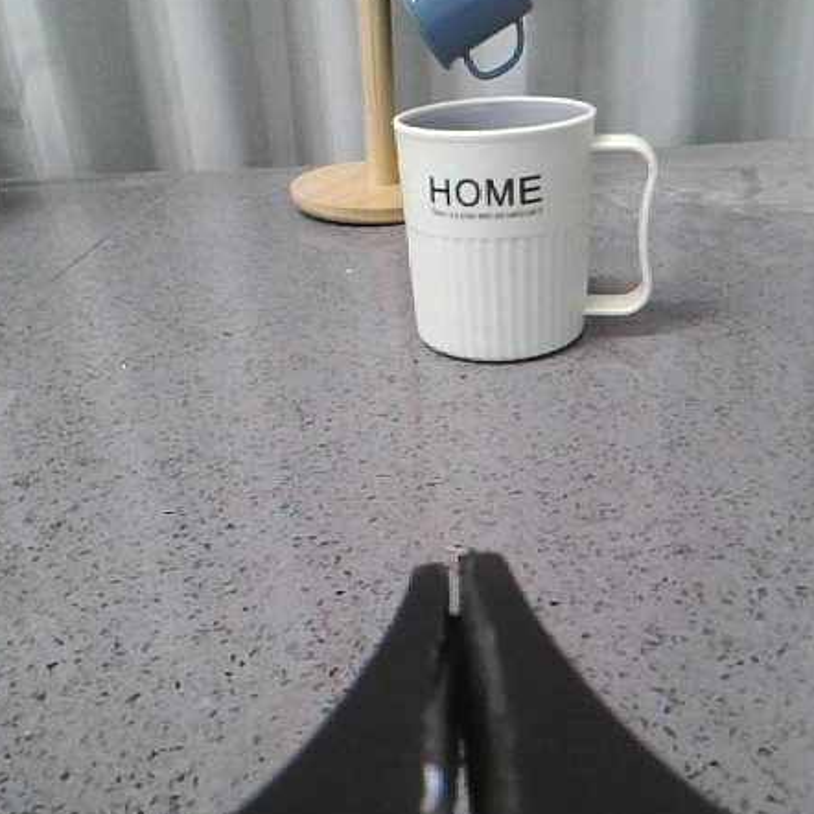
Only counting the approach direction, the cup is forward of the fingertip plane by 26.0 centimetres.
